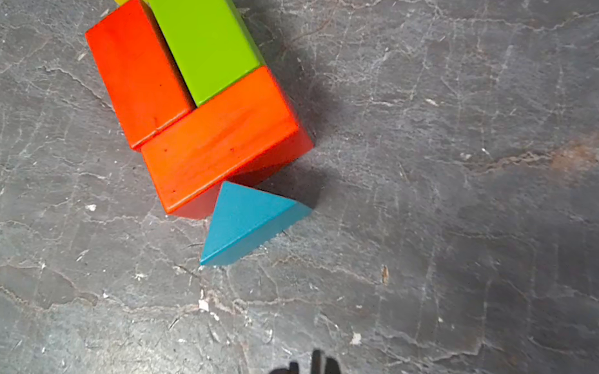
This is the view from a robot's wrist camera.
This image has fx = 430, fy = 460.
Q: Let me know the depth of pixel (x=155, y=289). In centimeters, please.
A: 19.3
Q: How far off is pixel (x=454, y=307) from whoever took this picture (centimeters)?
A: 16.6
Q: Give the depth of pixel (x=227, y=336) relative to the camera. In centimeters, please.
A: 18.3
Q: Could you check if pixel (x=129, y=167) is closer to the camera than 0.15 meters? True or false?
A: false
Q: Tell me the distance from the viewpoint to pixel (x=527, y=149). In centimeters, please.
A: 16.8
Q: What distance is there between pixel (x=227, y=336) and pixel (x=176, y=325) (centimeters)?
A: 2.4
